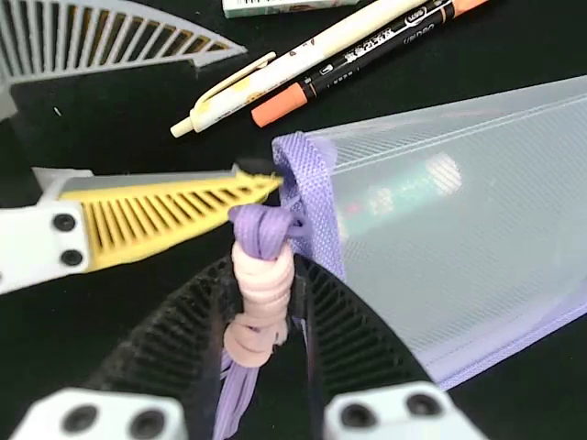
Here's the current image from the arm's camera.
distance from camera to the translucent purple pouch at <440, 221>	22.4 cm
depth at the cream pen at <304, 54>	19.2 cm
estimated 3D distance, the cream pen at <304, 54> to pixel <420, 203>	9.6 cm
3D dist the translucent purple pouch at <440, 221> to pixel <419, 237>	1.4 cm
depth to pixel <419, 237>	22.5 cm
pixel <581, 218> camera range	23.1 cm
distance camera to pixel <40, 325>	22.3 cm
